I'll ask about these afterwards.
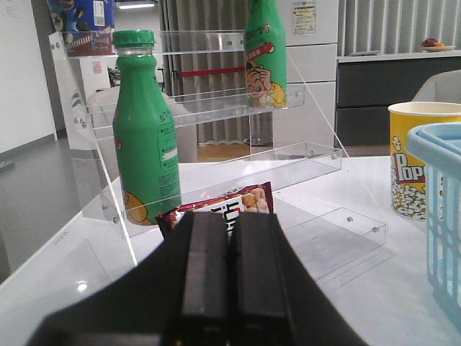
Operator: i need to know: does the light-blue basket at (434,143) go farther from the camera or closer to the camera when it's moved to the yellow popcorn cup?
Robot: Farther.
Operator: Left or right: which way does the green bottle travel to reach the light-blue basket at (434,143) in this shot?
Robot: Right.
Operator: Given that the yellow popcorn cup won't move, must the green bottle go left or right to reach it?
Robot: Right.
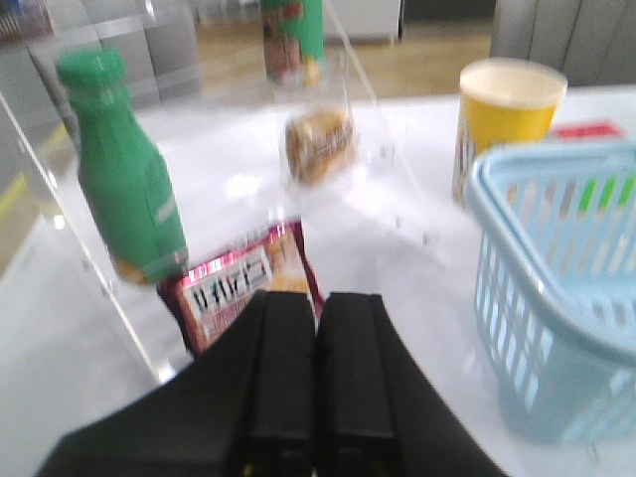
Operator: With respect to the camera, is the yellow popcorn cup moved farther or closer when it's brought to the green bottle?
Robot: Closer.
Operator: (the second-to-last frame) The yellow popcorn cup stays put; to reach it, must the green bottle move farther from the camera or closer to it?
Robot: Farther.
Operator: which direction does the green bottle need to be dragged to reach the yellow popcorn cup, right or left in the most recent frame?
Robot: Right.
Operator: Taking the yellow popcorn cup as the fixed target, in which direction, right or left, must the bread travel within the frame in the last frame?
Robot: Right.
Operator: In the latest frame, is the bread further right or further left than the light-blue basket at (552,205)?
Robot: Left.
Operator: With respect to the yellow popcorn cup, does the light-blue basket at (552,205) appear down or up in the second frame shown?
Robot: Down.
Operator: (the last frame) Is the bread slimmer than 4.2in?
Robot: Yes.
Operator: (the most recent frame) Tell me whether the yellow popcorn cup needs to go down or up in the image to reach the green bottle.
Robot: Down.
